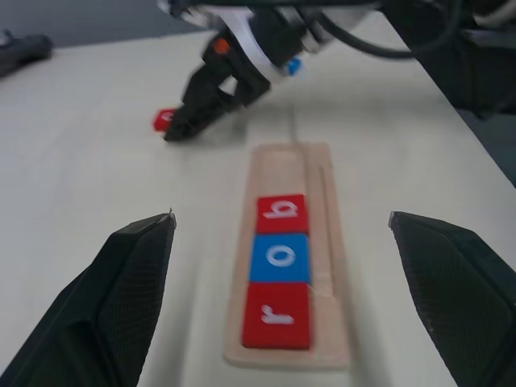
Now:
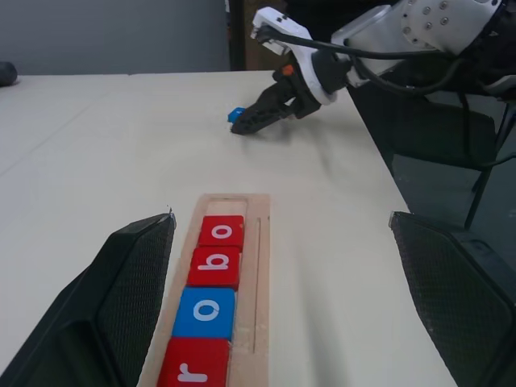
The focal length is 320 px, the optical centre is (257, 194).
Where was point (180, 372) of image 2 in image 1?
[264, 314]
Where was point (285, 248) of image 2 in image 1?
[351, 195]
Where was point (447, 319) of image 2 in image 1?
on the gripper
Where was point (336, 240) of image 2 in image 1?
[405, 185]
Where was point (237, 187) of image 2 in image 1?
[291, 138]
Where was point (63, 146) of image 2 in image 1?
[110, 111]
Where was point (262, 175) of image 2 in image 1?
[315, 125]
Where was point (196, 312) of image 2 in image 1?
[271, 258]
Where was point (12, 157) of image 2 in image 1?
[64, 125]
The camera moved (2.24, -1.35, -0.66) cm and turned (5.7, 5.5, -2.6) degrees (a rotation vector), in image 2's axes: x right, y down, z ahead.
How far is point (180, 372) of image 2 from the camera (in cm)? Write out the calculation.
Same point in image 1: (264, 314)
Lens distortion: small
With the camera's turn undone = (264, 314) rotated by (-5.7, -5.5, 2.6) degrees = (226, 352)
Disparity in x = 226 - 180 = 46 px
Pixels from centre = 226 - 257 = -31 px
Depth = (focal length · move right - pixels from centre · move ahead) / disparity = (320 · 2.24 - (-31) · (-0.66)) / 46 = (716.8 - 20.46) / 46 = 696.34 / 46 = 15.1 cm
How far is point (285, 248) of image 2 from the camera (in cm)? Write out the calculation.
Same point in image 1: (351, 195)
Lens distortion: small
With the camera's turn undone = (351, 195) rotated by (-5.7, -5.5, 2.6) degrees = (318, 230)
Disparity in x = 318 - 285 = 33 px
Pixels from centre = 318 - 257 = 61 px
Depth = (focal length · move right - pixels from centre · move ahead) / disparity = (320 · 2.24 - 61 · (-0.66)) / 33 = (716.8 - (-40.26)) / 33 = 757.06 / 33 = 22.9 cm
